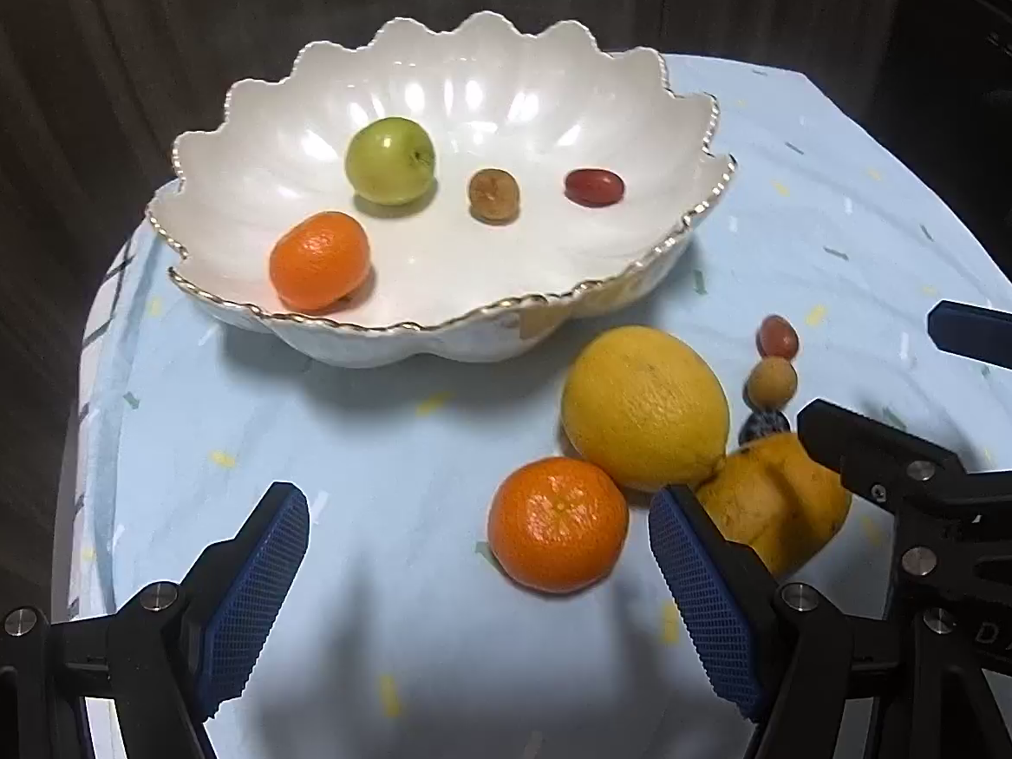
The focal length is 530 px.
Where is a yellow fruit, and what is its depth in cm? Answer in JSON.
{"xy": [646, 411], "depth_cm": 15.8}
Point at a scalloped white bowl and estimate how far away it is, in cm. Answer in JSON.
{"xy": [545, 106], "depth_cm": 32.1}
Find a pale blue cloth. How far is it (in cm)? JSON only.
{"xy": [424, 705], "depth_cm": 14.5}
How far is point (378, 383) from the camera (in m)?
0.22
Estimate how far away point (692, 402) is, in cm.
15.8
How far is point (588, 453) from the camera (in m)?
0.17
